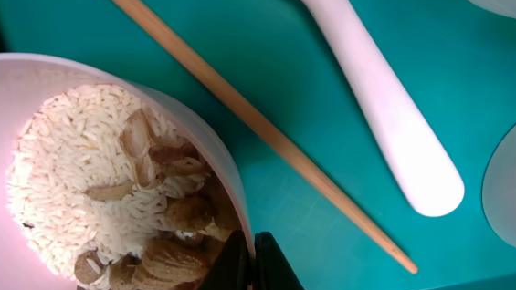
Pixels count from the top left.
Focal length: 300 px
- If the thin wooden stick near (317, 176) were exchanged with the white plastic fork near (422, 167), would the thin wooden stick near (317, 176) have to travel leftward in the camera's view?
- No.
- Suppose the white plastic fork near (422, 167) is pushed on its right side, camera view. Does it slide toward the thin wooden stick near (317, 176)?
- Yes.
